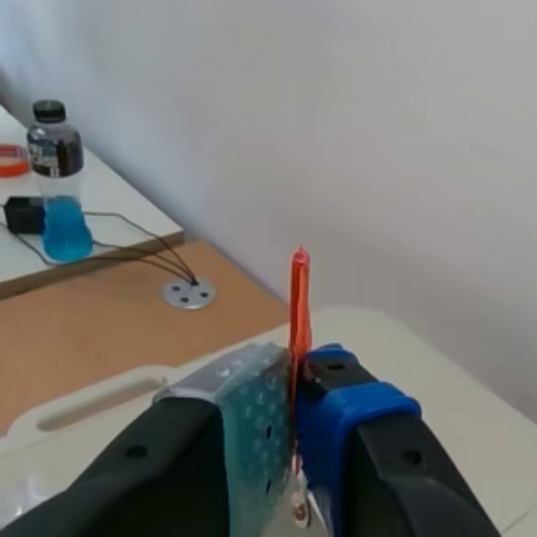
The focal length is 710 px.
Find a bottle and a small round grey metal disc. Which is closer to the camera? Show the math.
Bottle: pixel (53, 142), depth: about 92.7 cm
Small round grey metal disc: pixel (182, 296), depth: about 103.6 cm
Depths: 92.7 < 103.6
Answer: bottle
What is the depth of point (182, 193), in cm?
115.6
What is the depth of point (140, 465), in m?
0.086
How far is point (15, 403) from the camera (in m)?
0.833
